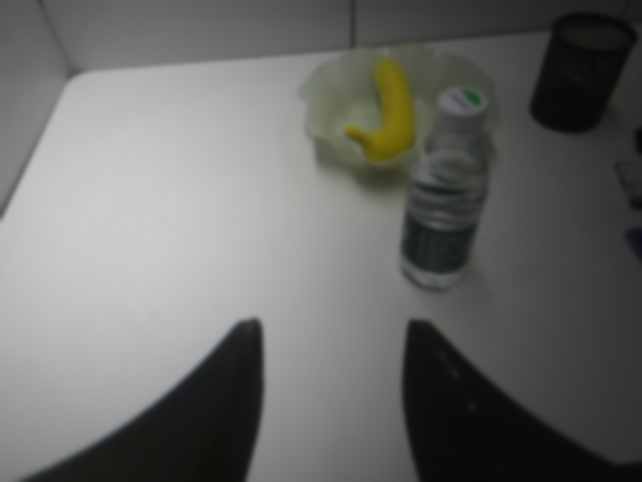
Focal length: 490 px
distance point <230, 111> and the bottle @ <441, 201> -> I get 13.8 inches.
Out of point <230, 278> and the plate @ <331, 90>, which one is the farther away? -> The more distant is the plate @ <331, 90>.
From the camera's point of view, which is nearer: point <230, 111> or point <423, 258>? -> Point <423, 258> is closer to the camera.
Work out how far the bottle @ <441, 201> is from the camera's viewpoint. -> Roughly 13.4 inches from the viewpoint.
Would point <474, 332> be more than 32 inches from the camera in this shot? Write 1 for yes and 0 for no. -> 0
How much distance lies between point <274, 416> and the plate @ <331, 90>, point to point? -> Somewhere around 14.4 inches.
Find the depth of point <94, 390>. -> 14.6 inches or so.
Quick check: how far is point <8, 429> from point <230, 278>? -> About 7.5 inches.
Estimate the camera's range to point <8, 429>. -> Roughly 13.9 inches from the viewpoint.
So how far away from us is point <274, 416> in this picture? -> It's about 13.8 inches away.
